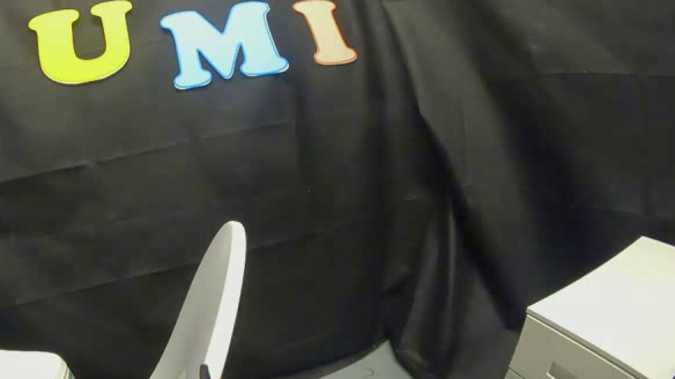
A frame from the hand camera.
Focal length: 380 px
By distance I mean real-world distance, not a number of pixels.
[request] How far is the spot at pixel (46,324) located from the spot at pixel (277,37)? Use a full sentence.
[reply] The distance separating the spot at pixel (46,324) and the spot at pixel (277,37) is roughly 1.268 m.
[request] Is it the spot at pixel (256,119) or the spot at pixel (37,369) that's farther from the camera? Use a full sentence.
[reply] Of the spot at pixel (256,119) and the spot at pixel (37,369), the one farther from the camera is the spot at pixel (256,119).
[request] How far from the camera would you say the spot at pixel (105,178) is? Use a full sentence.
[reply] The estimated depth of the spot at pixel (105,178) from the camera is 0.905 m.
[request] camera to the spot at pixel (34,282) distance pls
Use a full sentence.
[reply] The z-distance from the camera to the spot at pixel (34,282) is 0.766 m.
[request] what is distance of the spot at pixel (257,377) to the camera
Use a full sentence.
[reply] The range from the camera to the spot at pixel (257,377) is 1.106 m.
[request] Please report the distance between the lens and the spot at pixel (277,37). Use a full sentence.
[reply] The distance between the lens and the spot at pixel (277,37) is 1.166 m.
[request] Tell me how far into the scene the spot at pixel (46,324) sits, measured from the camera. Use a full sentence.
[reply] The scene depth at the spot at pixel (46,324) is 0.774 m.
